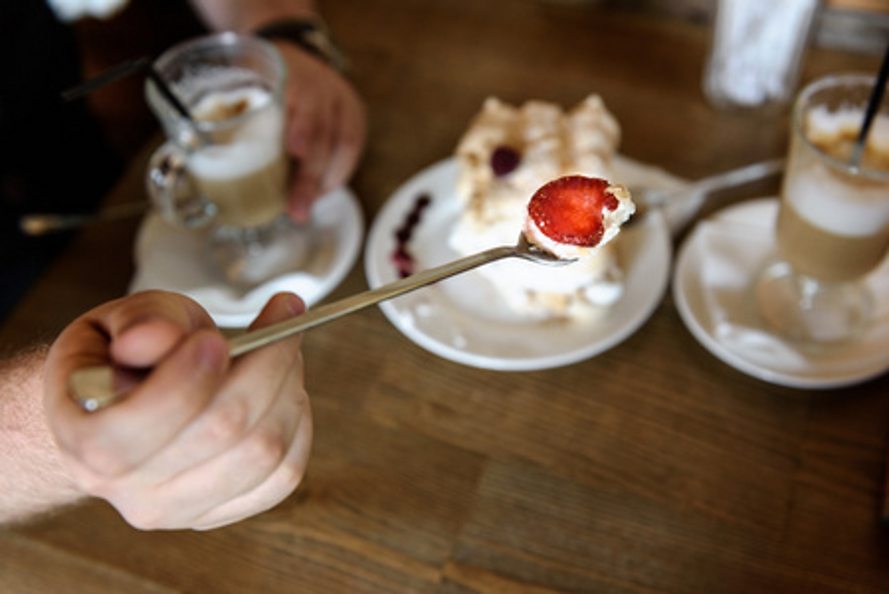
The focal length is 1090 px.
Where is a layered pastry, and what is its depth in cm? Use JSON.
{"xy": [509, 189], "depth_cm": 60.7}
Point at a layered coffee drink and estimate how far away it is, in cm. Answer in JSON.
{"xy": [242, 157], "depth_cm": 62.6}
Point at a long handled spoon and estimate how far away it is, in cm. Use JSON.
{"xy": [125, 381], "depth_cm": 40.9}
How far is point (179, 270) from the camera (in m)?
0.653
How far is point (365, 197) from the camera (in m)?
0.691
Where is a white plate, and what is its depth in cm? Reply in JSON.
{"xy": [480, 305], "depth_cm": 62.3}
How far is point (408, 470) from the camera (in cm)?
55.4
